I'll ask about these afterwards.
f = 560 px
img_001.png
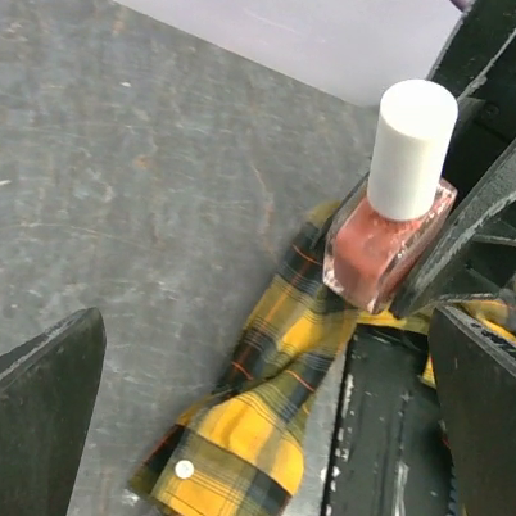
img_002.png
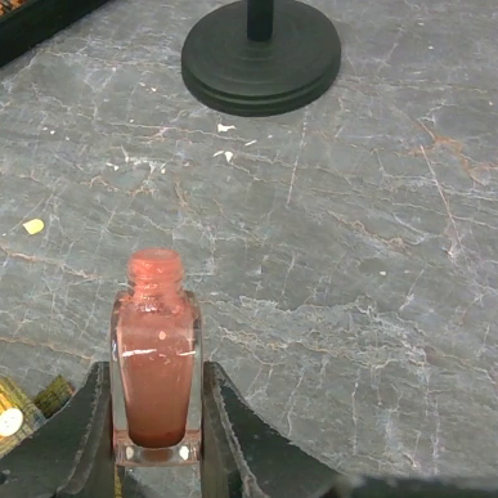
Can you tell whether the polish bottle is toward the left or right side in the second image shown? left
